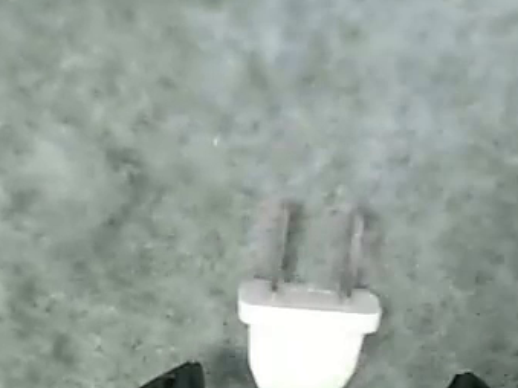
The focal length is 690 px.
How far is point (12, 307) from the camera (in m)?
0.128
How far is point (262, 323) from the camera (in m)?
0.118
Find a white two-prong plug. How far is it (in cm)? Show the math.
Pixel: (306, 330)
Endpoints: (249, 354), (364, 337)
Apparent size = √((364 − 249)² + (354 − 337)²) = 116 px
Actual size ≈ 2.0 cm
Depth = focal length × actual size / apparent size = 690 × 2.0 / 116 = 11.9 cm
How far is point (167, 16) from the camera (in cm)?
10.7
